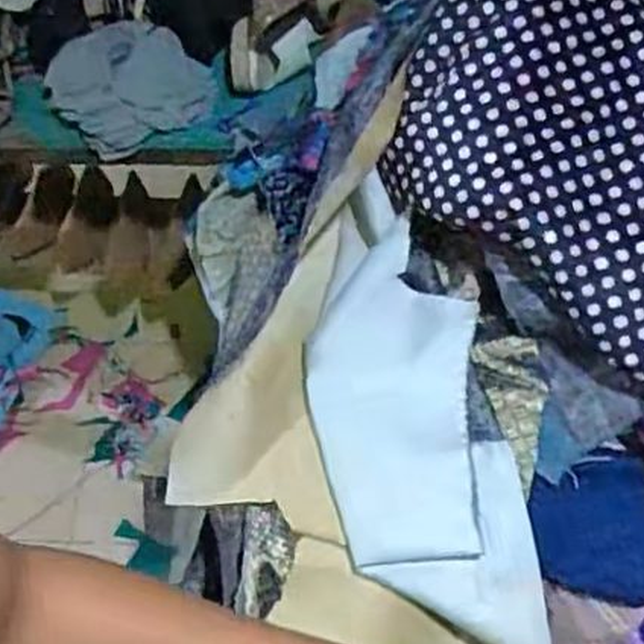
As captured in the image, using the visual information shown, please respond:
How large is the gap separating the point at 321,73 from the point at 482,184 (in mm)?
319

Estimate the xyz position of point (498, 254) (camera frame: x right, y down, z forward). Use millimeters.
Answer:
(151, -58, 777)

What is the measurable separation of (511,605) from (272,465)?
235 mm

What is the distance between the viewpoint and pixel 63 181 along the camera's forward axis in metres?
1.588

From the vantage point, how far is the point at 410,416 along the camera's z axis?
0.793 m

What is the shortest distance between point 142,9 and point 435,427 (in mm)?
739

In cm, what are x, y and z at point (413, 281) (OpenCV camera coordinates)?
(8.6, -3.8, 84.9)

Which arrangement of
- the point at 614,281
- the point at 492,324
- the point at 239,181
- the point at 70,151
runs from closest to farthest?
1. the point at 614,281
2. the point at 492,324
3. the point at 239,181
4. the point at 70,151

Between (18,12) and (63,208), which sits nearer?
(18,12)

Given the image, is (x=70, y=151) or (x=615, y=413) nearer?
(x=615, y=413)

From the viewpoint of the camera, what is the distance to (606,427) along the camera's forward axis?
0.793m

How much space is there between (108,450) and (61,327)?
1.117 feet

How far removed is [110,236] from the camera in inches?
64.08

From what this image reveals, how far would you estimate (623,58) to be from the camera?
2.546 ft

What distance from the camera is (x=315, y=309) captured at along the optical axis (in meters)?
0.870

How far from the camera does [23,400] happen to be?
1.578m

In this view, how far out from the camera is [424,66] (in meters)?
0.817

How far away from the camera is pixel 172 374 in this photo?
65.22 inches

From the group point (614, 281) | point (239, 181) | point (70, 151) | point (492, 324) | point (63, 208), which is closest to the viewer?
point (614, 281)

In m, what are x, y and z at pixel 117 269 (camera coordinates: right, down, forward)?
(-0.395, -0.101, 1.687)

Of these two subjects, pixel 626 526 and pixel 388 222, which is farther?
pixel 388 222

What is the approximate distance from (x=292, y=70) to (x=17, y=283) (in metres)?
0.838

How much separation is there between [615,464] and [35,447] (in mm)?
1071
